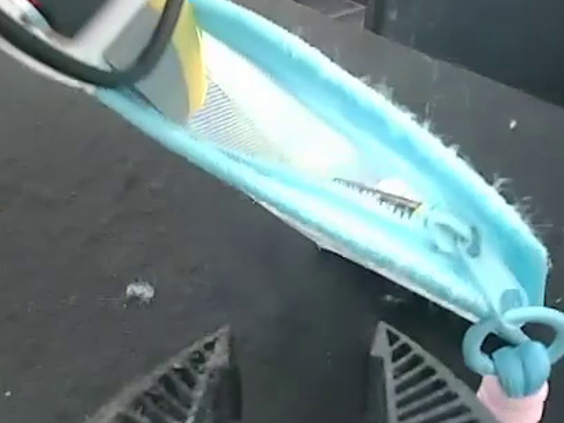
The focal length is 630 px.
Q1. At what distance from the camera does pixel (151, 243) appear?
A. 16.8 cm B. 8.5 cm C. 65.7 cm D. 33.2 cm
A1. D. 33.2 cm

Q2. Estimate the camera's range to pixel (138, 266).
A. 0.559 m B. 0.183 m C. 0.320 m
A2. C. 0.320 m

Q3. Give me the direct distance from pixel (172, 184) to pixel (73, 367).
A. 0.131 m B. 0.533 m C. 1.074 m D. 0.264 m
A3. A. 0.131 m

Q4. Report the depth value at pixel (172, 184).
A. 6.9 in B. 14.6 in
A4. B. 14.6 in

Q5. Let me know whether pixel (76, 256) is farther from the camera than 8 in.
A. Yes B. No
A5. A. Yes

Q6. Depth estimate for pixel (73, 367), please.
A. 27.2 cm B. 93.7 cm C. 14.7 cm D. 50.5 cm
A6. A. 27.2 cm

